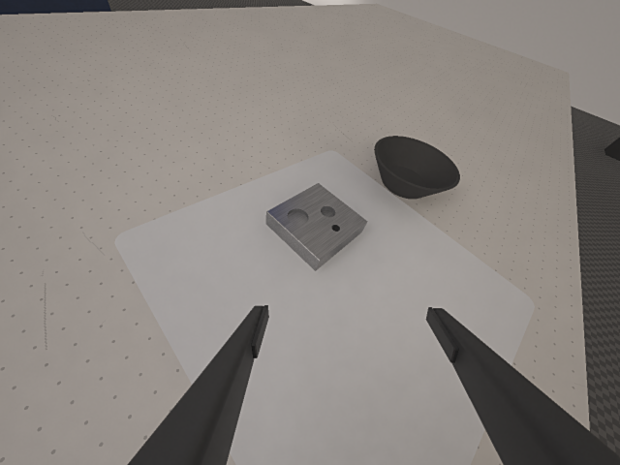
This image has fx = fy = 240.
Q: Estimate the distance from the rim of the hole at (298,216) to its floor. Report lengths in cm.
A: 0.4 centimetres
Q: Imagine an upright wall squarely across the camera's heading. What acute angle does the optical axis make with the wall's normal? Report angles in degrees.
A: 50°
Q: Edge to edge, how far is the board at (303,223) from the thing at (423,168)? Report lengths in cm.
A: 6.5 centimetres
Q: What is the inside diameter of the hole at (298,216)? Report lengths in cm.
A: 2.0 centimetres
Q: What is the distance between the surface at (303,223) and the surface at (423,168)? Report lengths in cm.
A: 20.6 centimetres
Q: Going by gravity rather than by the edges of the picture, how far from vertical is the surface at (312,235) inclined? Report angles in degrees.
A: 90°
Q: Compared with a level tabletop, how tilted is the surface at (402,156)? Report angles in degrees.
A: 56°
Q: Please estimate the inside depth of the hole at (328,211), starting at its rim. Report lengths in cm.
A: 0.6 centimetres
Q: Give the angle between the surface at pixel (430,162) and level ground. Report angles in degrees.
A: 56°
